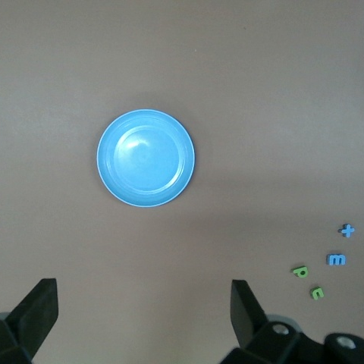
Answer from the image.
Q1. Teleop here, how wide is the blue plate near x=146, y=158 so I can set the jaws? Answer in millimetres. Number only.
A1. 201

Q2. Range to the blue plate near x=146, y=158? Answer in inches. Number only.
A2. 24.4

